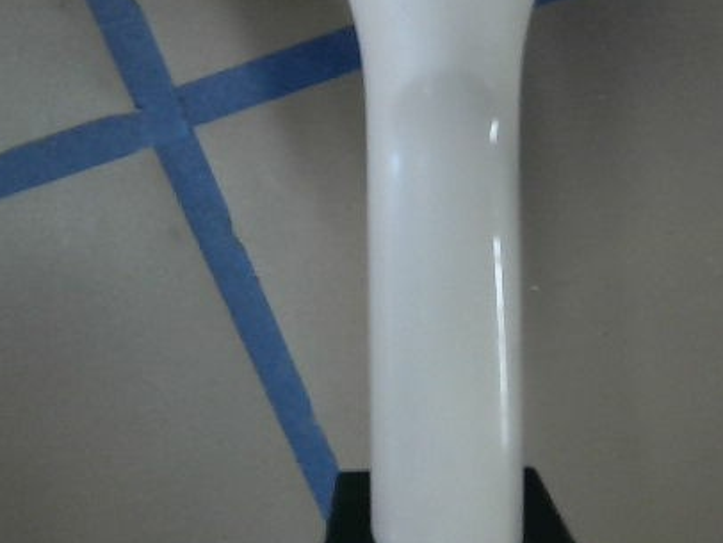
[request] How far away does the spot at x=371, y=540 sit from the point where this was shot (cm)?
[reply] 13.6 cm
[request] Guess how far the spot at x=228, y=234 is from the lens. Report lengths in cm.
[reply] 20.0 cm
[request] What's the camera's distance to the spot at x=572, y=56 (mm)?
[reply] 190 mm
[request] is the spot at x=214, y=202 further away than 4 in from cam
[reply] yes
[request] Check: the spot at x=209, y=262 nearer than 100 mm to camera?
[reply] no
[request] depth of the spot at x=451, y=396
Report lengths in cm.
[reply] 12.5 cm
